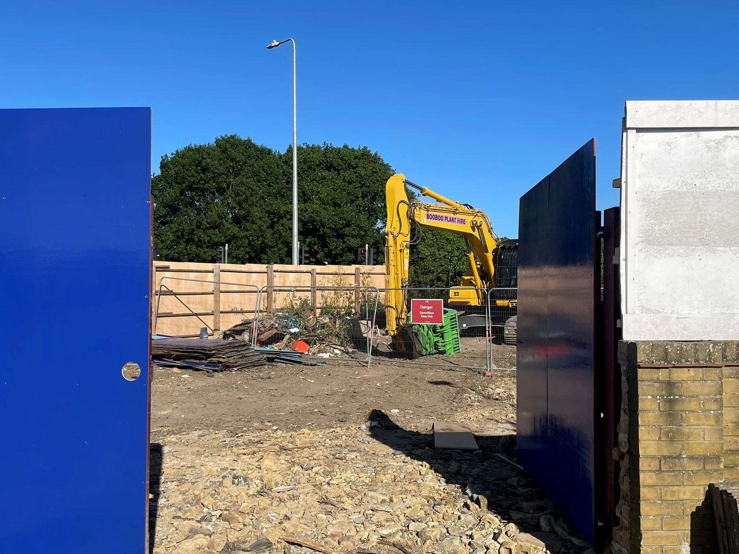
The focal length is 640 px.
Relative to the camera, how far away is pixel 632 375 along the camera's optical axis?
3557 millimetres

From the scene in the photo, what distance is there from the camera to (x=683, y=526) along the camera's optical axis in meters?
3.48

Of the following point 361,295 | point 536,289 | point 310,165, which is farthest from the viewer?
point 310,165

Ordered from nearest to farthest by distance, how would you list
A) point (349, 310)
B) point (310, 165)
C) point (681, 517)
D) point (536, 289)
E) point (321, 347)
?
point (681, 517), point (536, 289), point (321, 347), point (349, 310), point (310, 165)

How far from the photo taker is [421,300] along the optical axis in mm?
14787

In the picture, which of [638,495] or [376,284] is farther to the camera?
[376,284]

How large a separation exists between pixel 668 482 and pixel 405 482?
2890mm

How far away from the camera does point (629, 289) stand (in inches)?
143

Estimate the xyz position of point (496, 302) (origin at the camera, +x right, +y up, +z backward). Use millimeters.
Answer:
(3545, -715, -17915)

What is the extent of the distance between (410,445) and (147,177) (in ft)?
17.4

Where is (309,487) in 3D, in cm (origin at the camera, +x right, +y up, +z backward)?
(-54, -189, -572)

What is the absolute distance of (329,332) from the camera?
17.6m

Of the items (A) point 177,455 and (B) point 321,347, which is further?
(B) point 321,347

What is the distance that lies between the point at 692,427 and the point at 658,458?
248 mm

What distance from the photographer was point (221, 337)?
19.5m

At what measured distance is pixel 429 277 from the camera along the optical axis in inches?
1658

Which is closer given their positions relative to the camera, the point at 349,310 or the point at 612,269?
the point at 612,269

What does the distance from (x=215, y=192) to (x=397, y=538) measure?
38.5 meters

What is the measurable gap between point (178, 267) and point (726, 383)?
17176mm

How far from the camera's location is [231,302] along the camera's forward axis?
20763 millimetres

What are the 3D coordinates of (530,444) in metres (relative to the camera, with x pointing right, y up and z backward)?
(1.54, -1.61, -6.14)

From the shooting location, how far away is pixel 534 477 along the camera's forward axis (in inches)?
235

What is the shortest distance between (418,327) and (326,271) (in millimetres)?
8857
